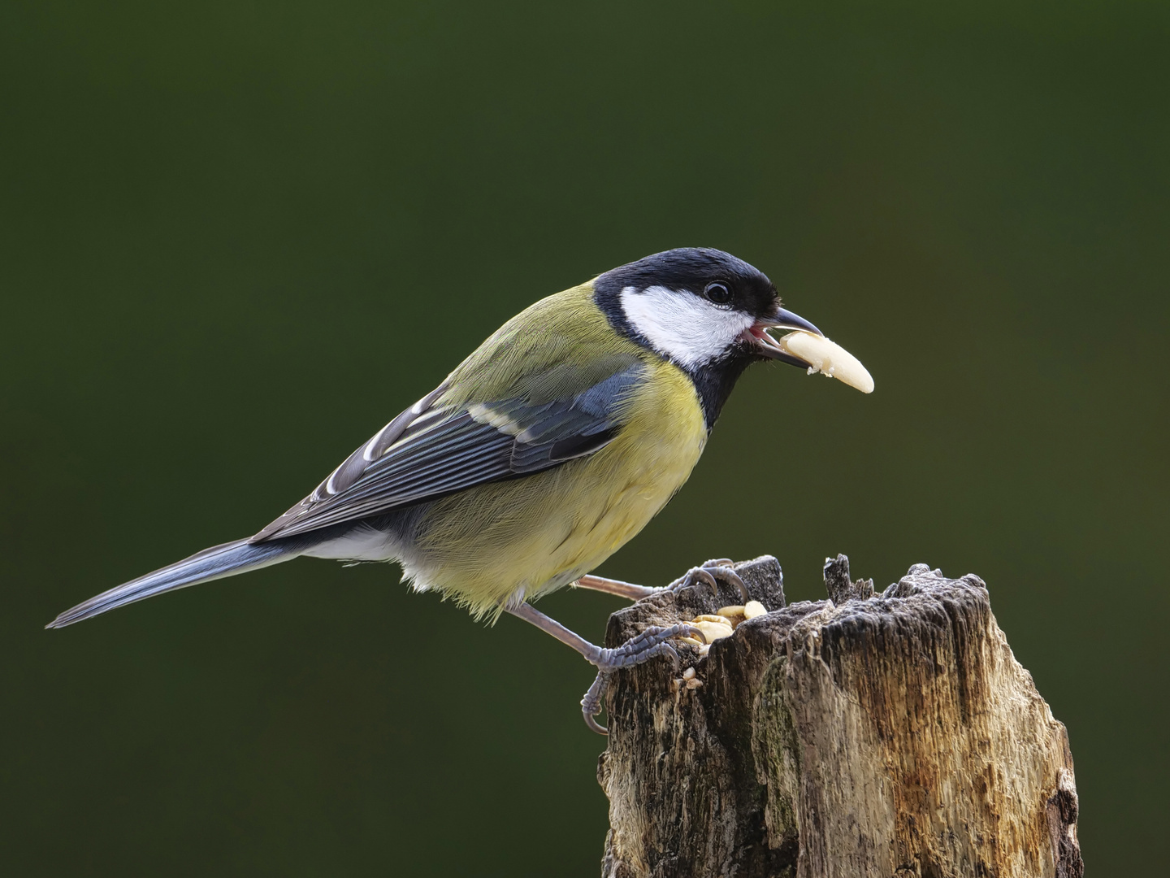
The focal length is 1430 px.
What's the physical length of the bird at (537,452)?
13.0 cm

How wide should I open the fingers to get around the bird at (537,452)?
5.7 cm

